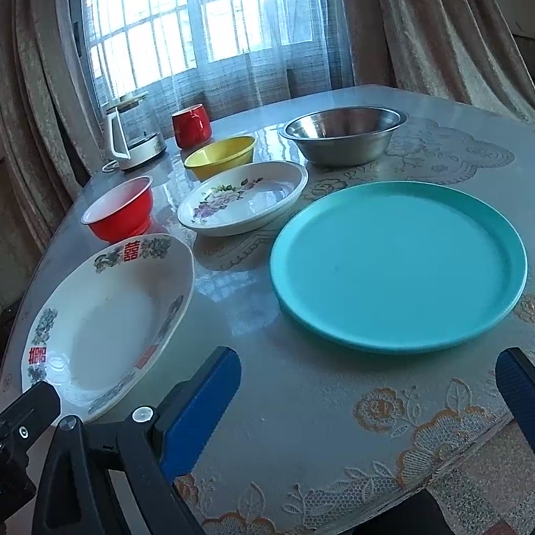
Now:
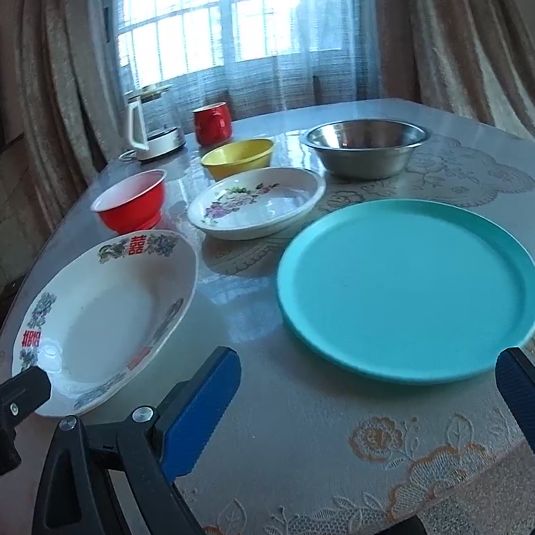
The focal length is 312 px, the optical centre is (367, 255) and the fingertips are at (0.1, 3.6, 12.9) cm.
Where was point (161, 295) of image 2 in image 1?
[161, 295]
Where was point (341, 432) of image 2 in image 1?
[346, 406]
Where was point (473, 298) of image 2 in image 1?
[460, 270]
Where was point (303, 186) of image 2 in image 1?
[287, 178]
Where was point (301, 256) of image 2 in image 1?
[291, 245]
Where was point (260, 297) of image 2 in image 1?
[256, 288]
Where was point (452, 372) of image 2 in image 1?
[447, 339]
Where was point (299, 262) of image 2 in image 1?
[289, 251]
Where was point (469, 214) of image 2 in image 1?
[452, 192]
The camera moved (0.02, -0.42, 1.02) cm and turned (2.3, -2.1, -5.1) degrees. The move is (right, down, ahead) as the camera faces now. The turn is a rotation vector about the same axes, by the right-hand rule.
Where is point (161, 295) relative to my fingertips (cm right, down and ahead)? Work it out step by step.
Match in image 1: (161, 295)
Lens distortion: too large to triangulate
Depth ~ 20.7 cm
Right of the camera ~ -16.3 cm
Down from the camera ~ 3.1 cm
From the fingertips = (right, down, depth) - fingertips = (-16.3, 3.1, 20.7) - (0.1, 3.6, 12.9) = (-16.4, -0.5, 7.8) cm
Between the fingers? no
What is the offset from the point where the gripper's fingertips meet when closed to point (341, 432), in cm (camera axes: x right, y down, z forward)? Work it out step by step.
Match in image 1: (346, 406)
Lens distortion: too large to triangulate
Depth ~ 14.4 cm
Right of the camera ~ -1.4 cm
Down from the camera ~ 9.2 cm
From the fingertips = (right, down, depth) - fingertips = (-1.4, 9.2, 14.4) - (0.1, 3.6, 12.9) = (-1.5, 5.6, 1.5) cm
Between the fingers? no
